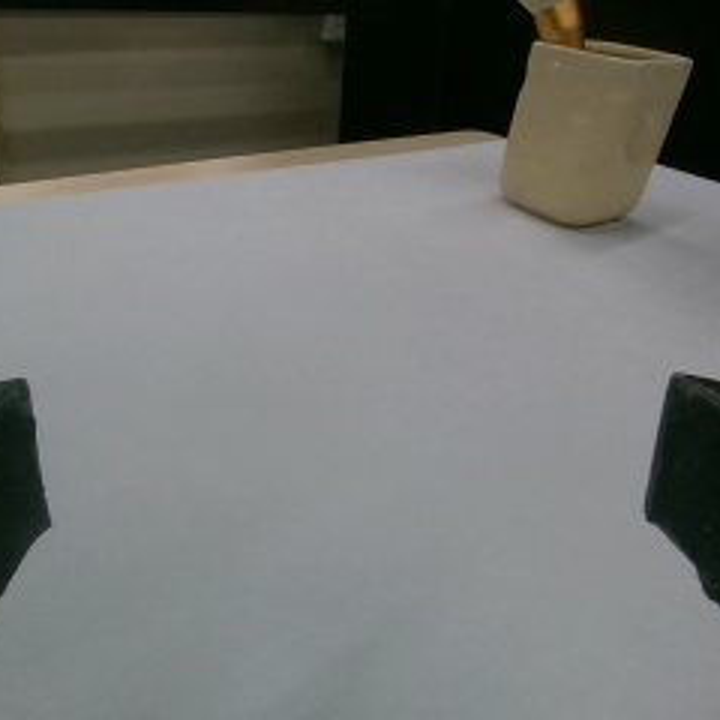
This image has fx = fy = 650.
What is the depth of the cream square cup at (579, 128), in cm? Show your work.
True size: about 10.0 cm
Endpoints: (514, 111), (659, 150)
Size in the image = sqrt((659 - 514)^2 + (150 - 111)^2) = 150 px
Depth = focal length * true size / size in the image = 650 * 10.0 / 150 = 43.3 cm
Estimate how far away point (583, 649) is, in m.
0.176
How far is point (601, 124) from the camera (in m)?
0.407
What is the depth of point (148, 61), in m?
1.529
